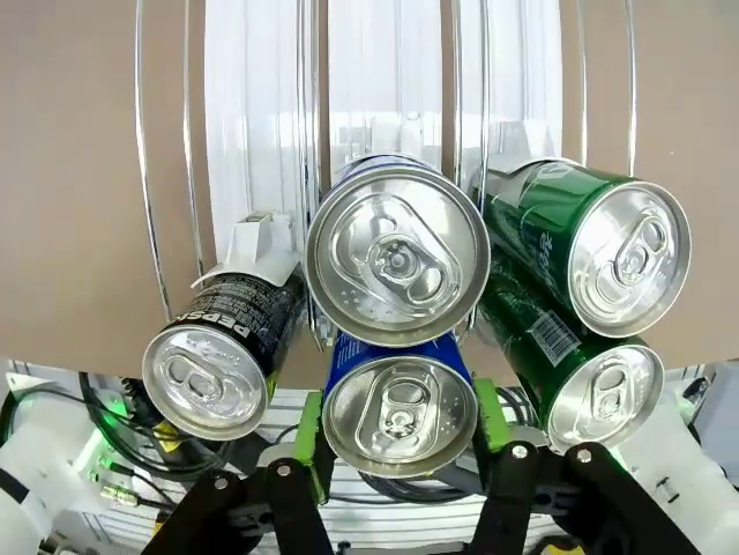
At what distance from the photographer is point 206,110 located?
221 millimetres

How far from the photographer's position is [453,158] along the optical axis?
0.234m

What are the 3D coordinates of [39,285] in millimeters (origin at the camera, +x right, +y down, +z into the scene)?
(-267, 1, 265)

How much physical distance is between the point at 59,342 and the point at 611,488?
0.380 m

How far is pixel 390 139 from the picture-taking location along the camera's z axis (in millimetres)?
230

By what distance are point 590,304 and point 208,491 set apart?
12.7cm

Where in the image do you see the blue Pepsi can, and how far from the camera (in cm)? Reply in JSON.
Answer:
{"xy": [398, 417], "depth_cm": 12.7}

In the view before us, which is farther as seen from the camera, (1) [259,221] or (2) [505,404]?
(2) [505,404]

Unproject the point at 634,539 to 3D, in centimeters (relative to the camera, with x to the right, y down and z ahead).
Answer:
(6.3, 6.1, 7.1)

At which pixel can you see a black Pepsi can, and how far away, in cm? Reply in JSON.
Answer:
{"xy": [214, 372], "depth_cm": 14.6}

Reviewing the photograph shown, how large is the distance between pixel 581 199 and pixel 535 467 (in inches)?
3.12

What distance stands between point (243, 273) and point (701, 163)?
32.5cm

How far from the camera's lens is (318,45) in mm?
210

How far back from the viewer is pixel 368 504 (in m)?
0.540

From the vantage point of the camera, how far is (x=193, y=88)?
0.220 meters

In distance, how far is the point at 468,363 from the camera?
293 millimetres

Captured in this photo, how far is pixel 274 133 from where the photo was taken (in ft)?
0.746

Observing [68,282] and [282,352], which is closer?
[282,352]

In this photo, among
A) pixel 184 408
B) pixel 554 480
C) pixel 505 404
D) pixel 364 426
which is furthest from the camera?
pixel 505 404
